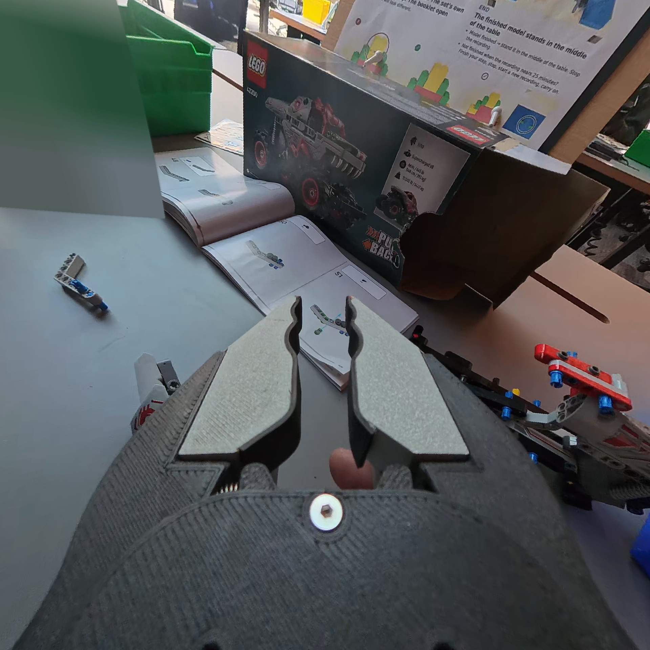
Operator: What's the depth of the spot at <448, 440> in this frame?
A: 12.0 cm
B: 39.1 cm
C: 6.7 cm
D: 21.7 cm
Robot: C
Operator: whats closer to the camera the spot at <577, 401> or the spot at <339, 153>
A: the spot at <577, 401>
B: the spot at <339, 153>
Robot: A
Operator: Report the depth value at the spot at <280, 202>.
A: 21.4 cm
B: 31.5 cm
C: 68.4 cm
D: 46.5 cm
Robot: B
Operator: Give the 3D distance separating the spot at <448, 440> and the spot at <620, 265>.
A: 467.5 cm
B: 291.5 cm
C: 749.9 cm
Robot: B
